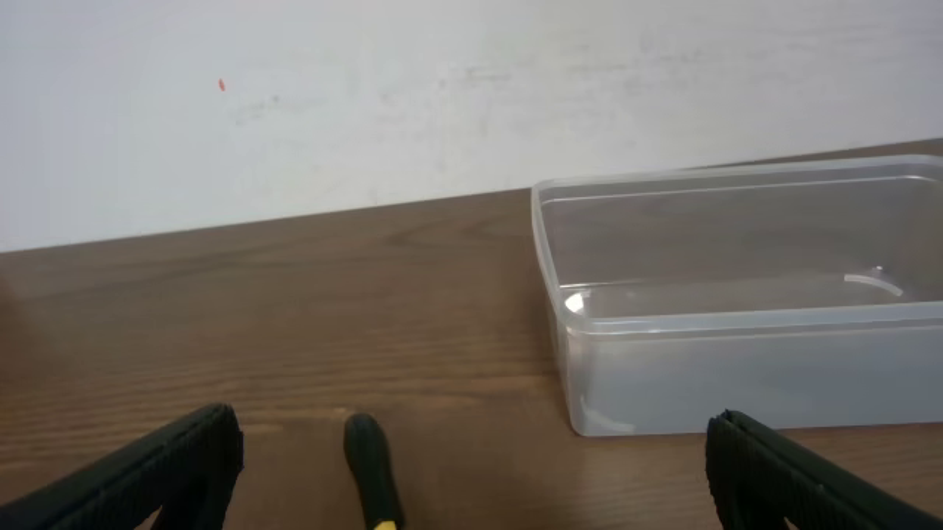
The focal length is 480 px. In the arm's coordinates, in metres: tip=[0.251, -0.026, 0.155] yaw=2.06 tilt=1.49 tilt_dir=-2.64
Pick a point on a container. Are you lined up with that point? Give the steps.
Container: pixel (744, 278)
Where the gripper would land, going straight down: below the picture
Offset right in the picture ≈ 0.220 m
Offset up in the picture ≈ 0.284 m
Picture right, in the arm's axes = (cos(yaw), sin(yaw)) = (cos(2.06), sin(2.06)) = (-0.470, 0.883)
Picture up, in the arm's axes = (-sin(yaw), cos(yaw)) = (-0.883, -0.470)
Move = offset right × picture right + offset up × picture up = 0.220 × (-0.470, 0.883) + 0.284 × (-0.883, -0.470) = (-0.354, 0.061) m
Goal = tip + move = (0.251, -0.026) + (-0.354, 0.061) = (-0.103, 0.035) m
Distance to move = √((-0.354)² + 0.061²) = 0.359 m
Lined up (within 0.02 m)? 0.359 ≥ 0.02, so no
